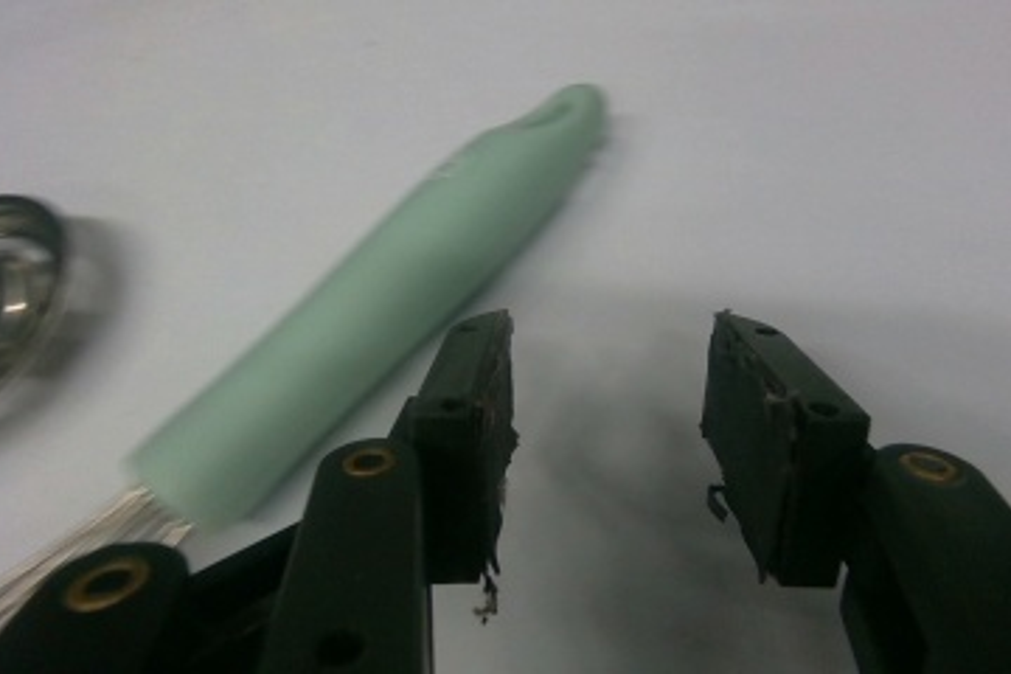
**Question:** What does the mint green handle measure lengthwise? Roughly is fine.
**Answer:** 14 cm.

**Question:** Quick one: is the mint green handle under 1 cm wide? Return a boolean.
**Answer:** False

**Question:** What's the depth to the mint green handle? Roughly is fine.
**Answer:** 12 cm.

